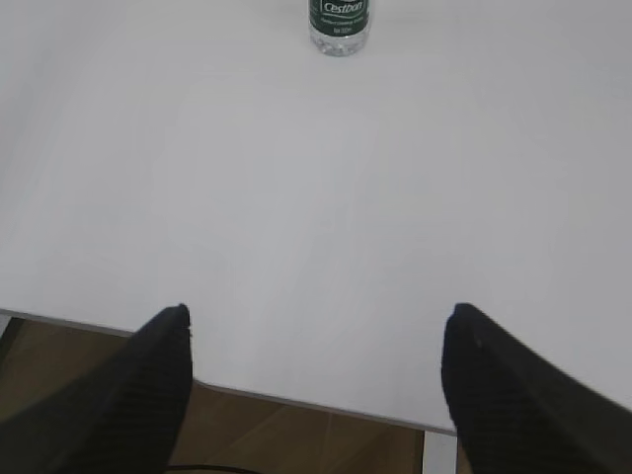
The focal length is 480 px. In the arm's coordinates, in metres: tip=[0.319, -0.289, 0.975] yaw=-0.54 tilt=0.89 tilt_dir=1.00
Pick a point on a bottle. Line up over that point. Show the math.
Bottle: at (339, 22)
Where the gripper would land: (297, 407)
Offset right in the image ≈ 0.039 m
Offset up in the image ≈ 0.329 m
Image right, in the arm's axes = (cos(yaw), sin(yaw)) = (cos(-0.54), sin(-0.54)) = (0.858, -0.514)
Image up, in the arm's axes = (-sin(yaw), cos(yaw)) = (0.514, 0.858)
Move = offset right × image right + offset up × image up = 0.039 × (0.858, -0.514) + 0.329 × (0.514, 0.858) = (0.203, 0.262) m
Target = tip + move = (0.319, -0.289) + (0.203, 0.262) = (0.522, -0.027) m
Distance to move = √(0.203² + 0.262²) = 0.331 m
Lined up before the move (within 0.02 m)? 0.331 ≥ 0.02, so no
